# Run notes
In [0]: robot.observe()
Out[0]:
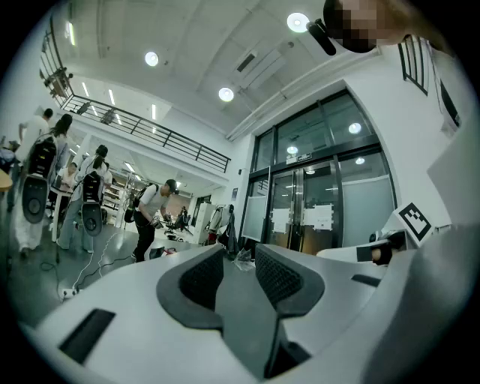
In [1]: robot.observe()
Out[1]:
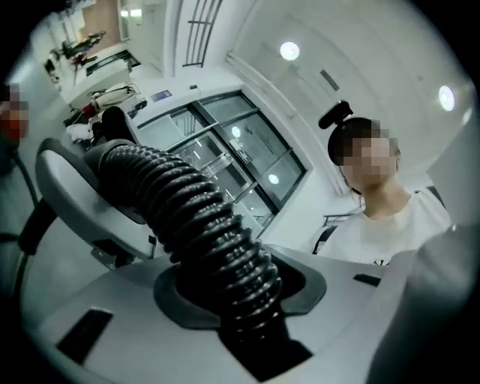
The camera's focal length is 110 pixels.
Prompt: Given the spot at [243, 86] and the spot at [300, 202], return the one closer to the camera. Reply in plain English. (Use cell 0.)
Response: The spot at [300, 202], it seems.

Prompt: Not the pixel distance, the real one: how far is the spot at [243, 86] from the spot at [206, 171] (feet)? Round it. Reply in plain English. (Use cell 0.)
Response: Roughly 11 feet in a straight line.

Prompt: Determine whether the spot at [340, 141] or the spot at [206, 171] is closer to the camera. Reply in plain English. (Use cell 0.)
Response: The spot at [340, 141] is nearer.

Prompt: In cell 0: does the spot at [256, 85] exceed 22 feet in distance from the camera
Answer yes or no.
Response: no

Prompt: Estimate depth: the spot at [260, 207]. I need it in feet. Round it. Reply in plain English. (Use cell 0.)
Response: The spot at [260, 207] sits about 11 feet away.

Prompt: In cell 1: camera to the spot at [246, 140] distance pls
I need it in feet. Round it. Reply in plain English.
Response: The spot at [246, 140] sits about 10 feet away.

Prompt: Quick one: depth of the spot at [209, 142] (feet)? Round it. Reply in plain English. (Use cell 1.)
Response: It's 8 feet away.

